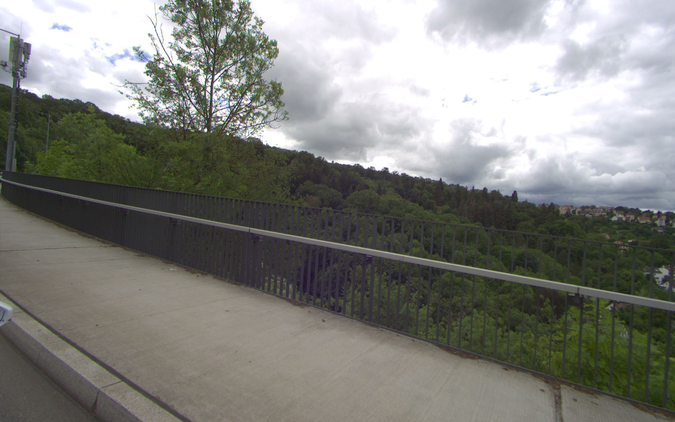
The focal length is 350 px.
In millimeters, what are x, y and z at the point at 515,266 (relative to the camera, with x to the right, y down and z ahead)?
(1818, 456, 3580)

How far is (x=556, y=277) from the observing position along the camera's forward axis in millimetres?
3240

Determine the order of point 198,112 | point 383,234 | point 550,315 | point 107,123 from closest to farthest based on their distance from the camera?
point 383,234
point 198,112
point 550,315
point 107,123

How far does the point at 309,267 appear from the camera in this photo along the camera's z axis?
4792 mm

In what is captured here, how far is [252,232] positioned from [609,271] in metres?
4.19

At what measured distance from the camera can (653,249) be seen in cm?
291

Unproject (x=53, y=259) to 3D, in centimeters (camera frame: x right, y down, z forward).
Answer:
(-480, 62, 582)

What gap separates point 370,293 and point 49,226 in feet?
95.8

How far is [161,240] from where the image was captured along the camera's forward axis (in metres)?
6.76

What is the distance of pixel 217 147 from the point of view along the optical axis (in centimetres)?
815

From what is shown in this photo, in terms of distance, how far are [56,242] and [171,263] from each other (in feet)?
10.2

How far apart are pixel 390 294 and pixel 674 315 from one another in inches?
1401

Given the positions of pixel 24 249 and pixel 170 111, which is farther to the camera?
pixel 170 111

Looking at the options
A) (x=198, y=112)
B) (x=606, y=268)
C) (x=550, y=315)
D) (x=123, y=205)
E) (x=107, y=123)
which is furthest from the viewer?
(x=107, y=123)

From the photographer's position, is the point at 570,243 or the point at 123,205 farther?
the point at 123,205

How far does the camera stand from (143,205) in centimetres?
716

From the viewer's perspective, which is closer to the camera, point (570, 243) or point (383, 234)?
point (570, 243)

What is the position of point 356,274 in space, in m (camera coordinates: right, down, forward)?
(0.22, 0.66, 4.39)

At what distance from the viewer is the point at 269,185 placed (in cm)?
1235

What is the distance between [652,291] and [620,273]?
0.80 feet

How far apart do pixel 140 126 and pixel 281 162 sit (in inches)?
199

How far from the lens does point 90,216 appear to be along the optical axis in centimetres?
857

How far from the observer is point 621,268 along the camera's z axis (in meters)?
3.11
